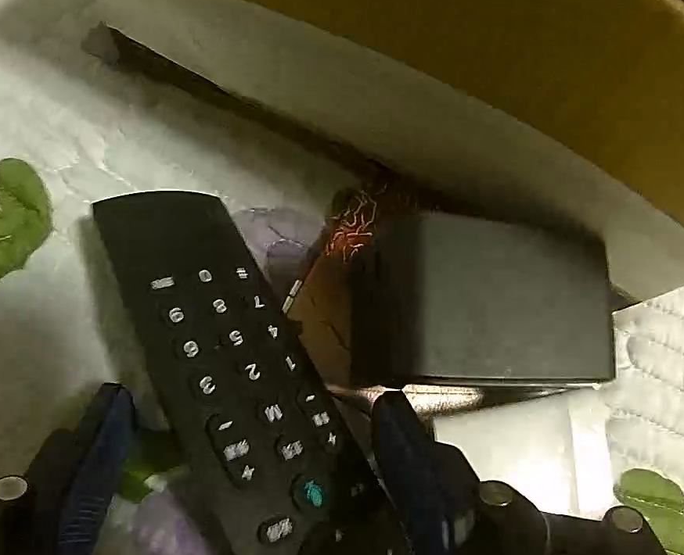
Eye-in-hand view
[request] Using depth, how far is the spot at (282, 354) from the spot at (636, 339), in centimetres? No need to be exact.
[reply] 13cm
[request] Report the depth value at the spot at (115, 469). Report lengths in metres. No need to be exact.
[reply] 0.09m
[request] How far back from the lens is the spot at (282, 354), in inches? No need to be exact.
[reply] 4in
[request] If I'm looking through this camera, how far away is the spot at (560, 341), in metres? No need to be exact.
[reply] 0.10m
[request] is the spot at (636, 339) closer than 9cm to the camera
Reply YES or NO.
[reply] NO
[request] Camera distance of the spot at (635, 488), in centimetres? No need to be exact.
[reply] 12cm
